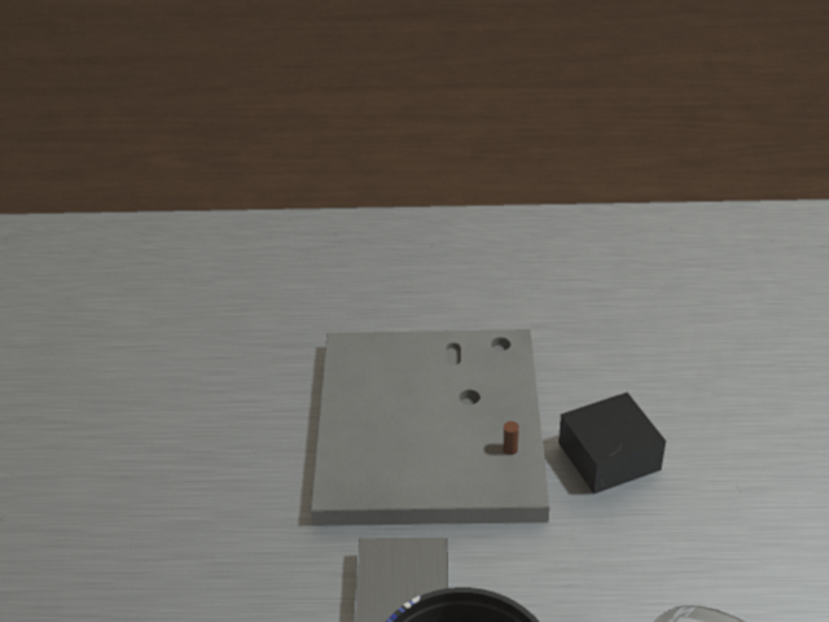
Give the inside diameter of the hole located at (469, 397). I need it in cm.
1

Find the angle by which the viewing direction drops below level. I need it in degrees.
41

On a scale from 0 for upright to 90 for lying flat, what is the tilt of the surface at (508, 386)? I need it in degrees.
90

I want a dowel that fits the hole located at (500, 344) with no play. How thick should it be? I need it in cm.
1

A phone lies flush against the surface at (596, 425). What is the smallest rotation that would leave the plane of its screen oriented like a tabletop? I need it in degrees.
0

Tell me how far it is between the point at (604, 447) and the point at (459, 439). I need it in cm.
6

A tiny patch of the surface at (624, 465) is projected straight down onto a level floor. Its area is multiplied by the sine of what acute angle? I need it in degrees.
0

